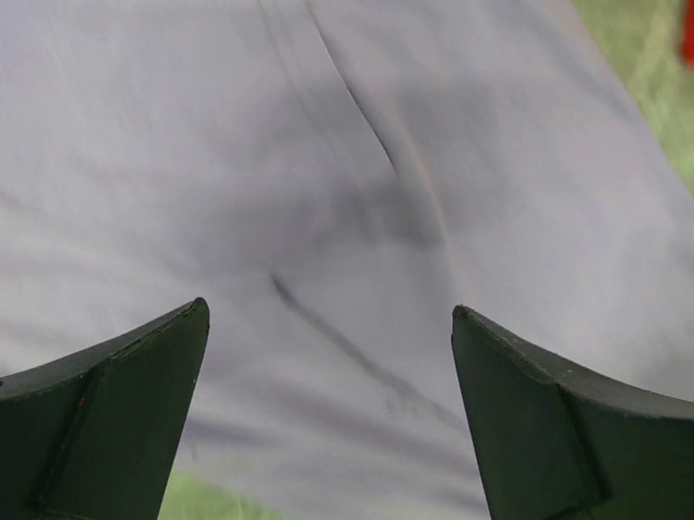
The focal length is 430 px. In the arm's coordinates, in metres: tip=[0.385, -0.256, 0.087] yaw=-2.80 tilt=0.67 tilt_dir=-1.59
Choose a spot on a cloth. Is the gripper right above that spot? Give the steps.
Cloth: at (341, 170)
Spot straight below the gripper: (296, 262)
Offset right in the picture ~ 0.022 m
Offset up in the picture ~ 0.045 m
Picture right, in the arm's axes = (cos(yaw), sin(yaw)) = (cos(-2.80), sin(-2.80)) = (-0.942, -0.335)
Picture up, in the arm's axes = (-sin(yaw), cos(yaw)) = (0.335, -0.942)
Move = offset right * picture right + offset up * picture up = 0.022 * (-0.942, -0.335) + 0.045 * (0.335, -0.942) = (-0.006, -0.050) m
Goal = tip + move = (0.385, -0.256) + (-0.006, -0.050) = (0.379, -0.306) m
Distance to move = sqrt((-0.006)**2 + (-0.050)**2) = 0.050 m
Lined up (within 0.02 m)? 0.050 >= 0.02, so no
